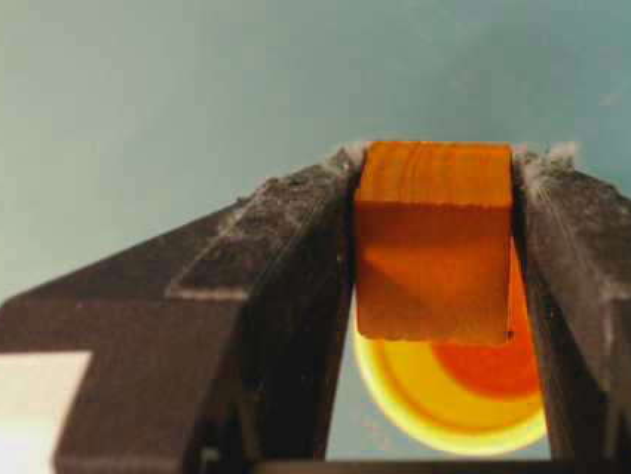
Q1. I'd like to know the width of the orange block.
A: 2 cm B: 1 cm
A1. A: 2 cm

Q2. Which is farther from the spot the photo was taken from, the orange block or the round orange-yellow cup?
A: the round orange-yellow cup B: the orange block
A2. A: the round orange-yellow cup

